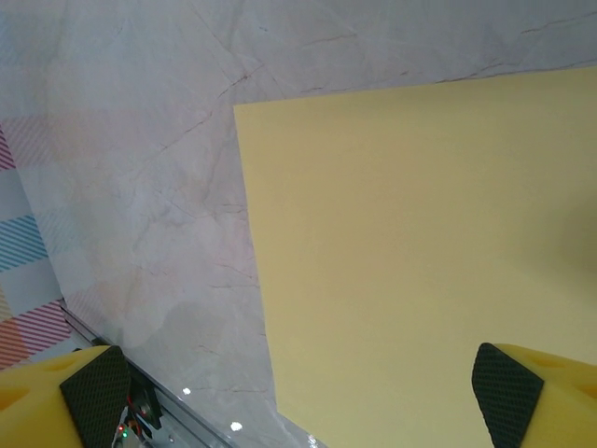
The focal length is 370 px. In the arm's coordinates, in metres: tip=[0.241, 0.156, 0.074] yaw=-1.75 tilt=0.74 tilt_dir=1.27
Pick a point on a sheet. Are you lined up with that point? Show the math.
Sheet: pixel (420, 252)
Where the gripper would land if lowered vertically: (417, 268)
Offset right in the picture ≈ 0.001 m
Offset up in the picture ≈ 0.007 m
Picture right, in the arm's axes = (cos(yaw), sin(yaw)) = (cos(-1.75), sin(-1.75)) = (-0.178, -0.984)
Picture up, in the arm's axes = (-sin(yaw), cos(yaw)) = (0.984, -0.178)
Move = offset right × picture right + offset up × picture up = 0.001 × (-0.178, -0.984) + 0.007 × (0.984, -0.178) = (0.007, -0.002) m
Target = tip + move = (0.241, 0.156) + (0.007, -0.002) = (0.248, 0.154) m
Length of the move = √(0.007² + (-0.002)²) = 0.007 m
Lined up (within 0.02 m)? 0.007 < 0.02, so yes
